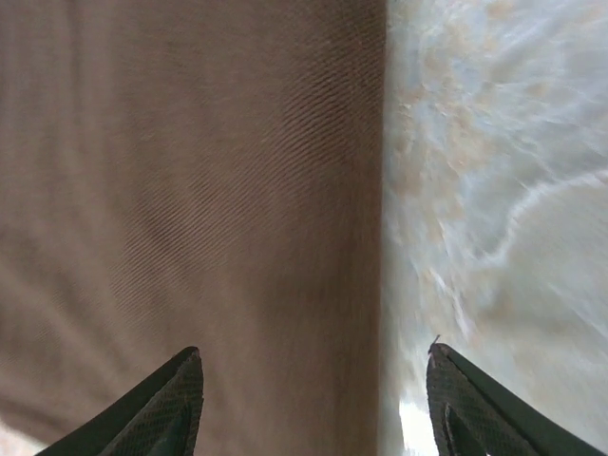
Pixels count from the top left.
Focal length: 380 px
From the wrist camera's point of view, how high or low is the brown cloth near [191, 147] relative to the gripper's aim (cm)?

Up 4.2 centimetres

to reach the brown cloth do the jaws go right?

No

how far forward must the claw go to be level with the brown cloth
(in cm)

5.8 centimetres

